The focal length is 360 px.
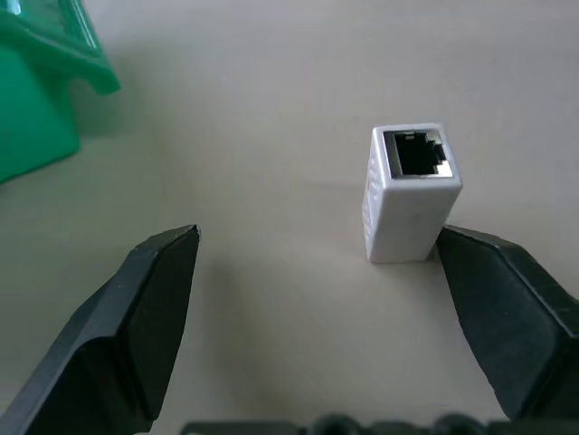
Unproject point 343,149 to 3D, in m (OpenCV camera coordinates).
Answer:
(0.019, -0.024, 0.124)

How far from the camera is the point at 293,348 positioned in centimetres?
9.0

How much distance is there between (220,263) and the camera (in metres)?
0.103

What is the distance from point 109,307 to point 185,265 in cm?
2.6

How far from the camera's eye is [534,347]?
0.203ft

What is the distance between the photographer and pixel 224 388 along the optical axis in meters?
0.083

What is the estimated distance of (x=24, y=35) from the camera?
0.091 m

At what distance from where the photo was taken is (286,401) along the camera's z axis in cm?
8.3

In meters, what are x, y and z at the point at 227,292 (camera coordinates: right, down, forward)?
(-0.017, 0.020, 0.098)

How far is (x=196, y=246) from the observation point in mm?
93

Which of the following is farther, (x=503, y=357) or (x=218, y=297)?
(x=218, y=297)

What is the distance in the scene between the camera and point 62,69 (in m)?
0.106

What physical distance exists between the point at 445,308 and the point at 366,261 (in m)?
0.024

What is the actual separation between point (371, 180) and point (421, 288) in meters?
0.034

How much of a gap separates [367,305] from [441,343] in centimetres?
2.0

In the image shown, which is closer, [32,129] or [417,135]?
[417,135]

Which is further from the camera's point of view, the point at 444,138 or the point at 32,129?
the point at 32,129

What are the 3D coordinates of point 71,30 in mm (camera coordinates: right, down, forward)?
(-70, -60, 113)

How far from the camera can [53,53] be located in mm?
100

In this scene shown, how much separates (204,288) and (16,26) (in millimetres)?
82

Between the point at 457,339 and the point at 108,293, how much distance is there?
8.2 centimetres
